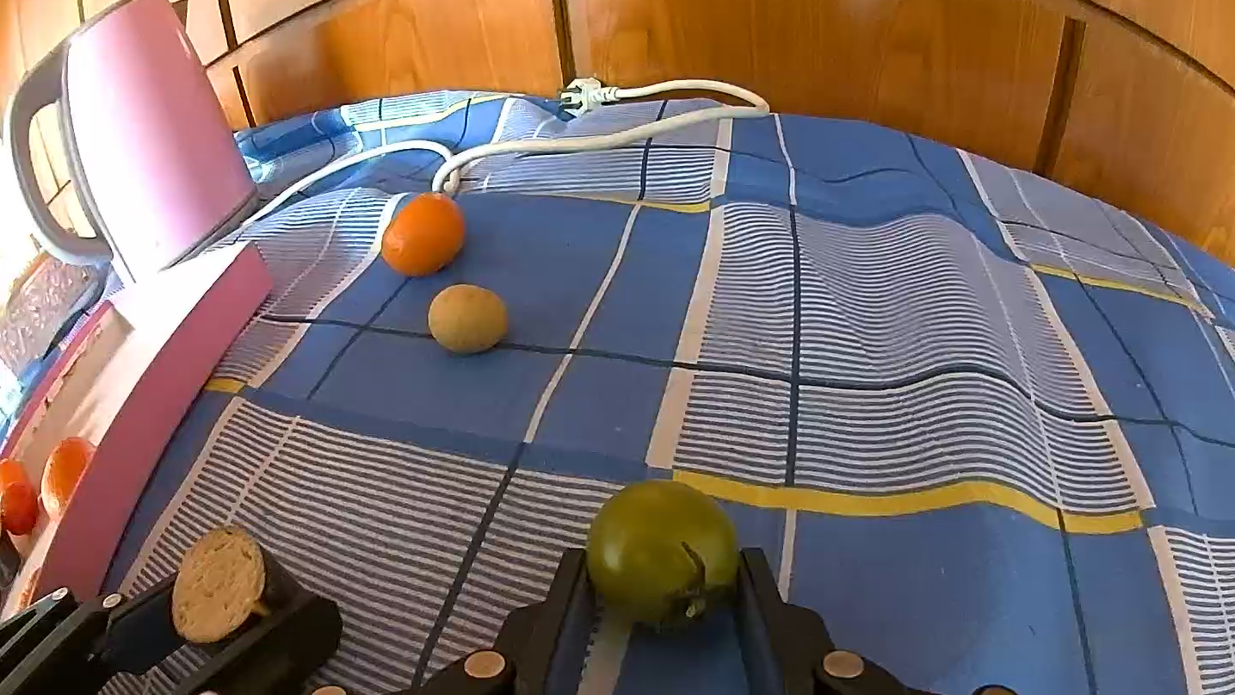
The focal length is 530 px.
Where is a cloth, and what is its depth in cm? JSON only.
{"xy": [1005, 430], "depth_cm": 14.3}
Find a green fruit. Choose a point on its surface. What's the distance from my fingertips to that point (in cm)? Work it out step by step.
Where the fingertips would meet: pixel (666, 568), depth ≈ 12.9 cm
Green fruit: pixel (661, 546), depth ≈ 10.4 cm
Forward = object depth − fingertip depth = 10.4 − 12.9 = -2.5 cm
Right of the fingertips ≈ -0.1 cm
Down from the fingertips ≈ -1.2 cm
Total distance = √(forward² + right² + down²) = √((-2.5)² + (-0.1)² + (-1.2)²) = 2.8 cm
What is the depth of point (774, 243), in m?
0.22
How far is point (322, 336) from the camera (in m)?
0.20
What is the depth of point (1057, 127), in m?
0.28
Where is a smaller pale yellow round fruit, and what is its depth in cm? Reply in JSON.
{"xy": [465, 313], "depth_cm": 17.4}
